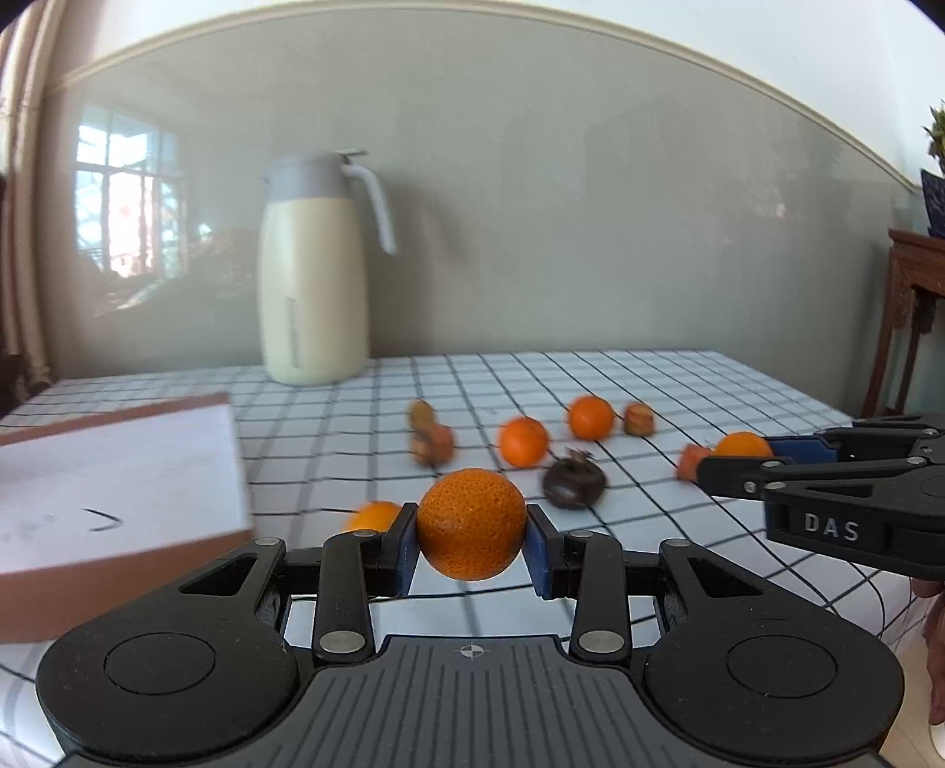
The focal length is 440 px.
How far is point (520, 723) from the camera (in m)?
0.045
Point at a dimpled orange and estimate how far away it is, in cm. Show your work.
Location: (471, 518)
Edges: (471, 468), (471, 580)
Size in the image = 580 - 468 = 112 px
Real size ≈ 3.5 cm
Distance = focal length * real size / size in the image = 440 * 3.5 / 112 = 13.8 cm
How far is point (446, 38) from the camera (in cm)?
49.3
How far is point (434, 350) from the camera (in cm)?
66.3
